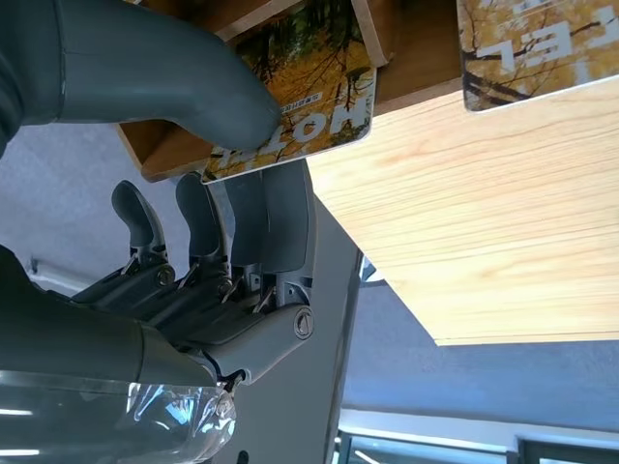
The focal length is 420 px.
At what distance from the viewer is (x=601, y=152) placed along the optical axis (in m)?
0.240

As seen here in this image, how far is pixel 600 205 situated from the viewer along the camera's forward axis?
0.271m

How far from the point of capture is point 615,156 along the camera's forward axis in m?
0.241

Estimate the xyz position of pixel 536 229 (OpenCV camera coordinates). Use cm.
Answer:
(15.3, -0.2, 29.7)

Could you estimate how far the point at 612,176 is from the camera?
252 millimetres

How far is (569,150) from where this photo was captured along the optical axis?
0.242 m

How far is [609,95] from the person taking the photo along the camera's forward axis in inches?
8.41

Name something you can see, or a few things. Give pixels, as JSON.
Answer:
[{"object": "card", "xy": [303, 82]}]

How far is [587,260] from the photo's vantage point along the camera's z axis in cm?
31.3

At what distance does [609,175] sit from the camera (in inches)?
9.91

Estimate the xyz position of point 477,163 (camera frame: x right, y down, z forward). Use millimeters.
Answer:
(99, -41, 259)
